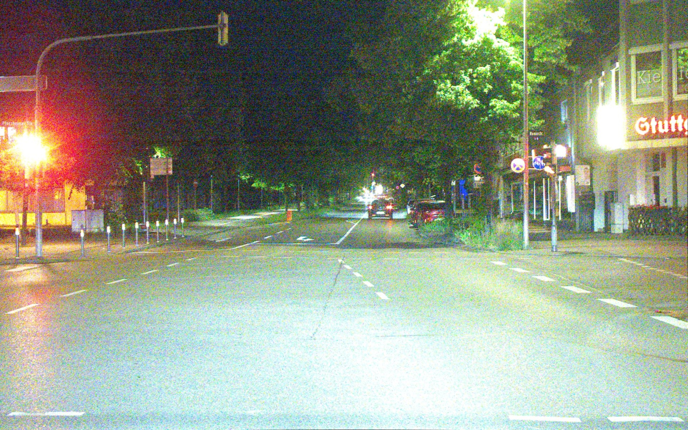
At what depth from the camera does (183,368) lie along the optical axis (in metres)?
11.0

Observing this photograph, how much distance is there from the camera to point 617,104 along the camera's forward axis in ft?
149

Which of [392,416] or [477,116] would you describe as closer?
[392,416]

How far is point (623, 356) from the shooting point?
40.0ft

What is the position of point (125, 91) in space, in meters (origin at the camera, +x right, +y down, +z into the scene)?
(-10.10, -5.53, 57.29)

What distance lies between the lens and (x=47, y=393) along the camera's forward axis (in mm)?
9627

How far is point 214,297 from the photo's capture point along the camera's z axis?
1890 cm

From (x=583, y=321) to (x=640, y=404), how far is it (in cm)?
640

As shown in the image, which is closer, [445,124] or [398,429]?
[398,429]

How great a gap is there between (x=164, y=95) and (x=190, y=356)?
47240 millimetres

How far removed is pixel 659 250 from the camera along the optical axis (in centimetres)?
3321

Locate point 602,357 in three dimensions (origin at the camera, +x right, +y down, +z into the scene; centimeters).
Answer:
(255, 142, 1198)

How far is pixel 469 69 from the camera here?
3853 cm

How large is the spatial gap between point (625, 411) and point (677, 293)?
38.8ft

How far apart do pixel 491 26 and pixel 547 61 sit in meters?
4.98

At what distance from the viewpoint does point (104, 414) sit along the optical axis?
8.68 meters

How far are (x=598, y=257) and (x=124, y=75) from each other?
103 ft

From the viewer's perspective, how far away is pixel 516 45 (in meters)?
38.6

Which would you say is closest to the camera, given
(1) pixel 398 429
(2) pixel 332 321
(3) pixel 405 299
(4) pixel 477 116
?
(1) pixel 398 429

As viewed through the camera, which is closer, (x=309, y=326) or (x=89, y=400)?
(x=89, y=400)

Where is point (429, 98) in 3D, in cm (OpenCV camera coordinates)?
(292, -373, 4093)

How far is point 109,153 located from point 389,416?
54.2 m

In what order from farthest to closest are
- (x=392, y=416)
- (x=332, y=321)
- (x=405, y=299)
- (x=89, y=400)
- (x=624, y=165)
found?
1. (x=624, y=165)
2. (x=405, y=299)
3. (x=332, y=321)
4. (x=89, y=400)
5. (x=392, y=416)
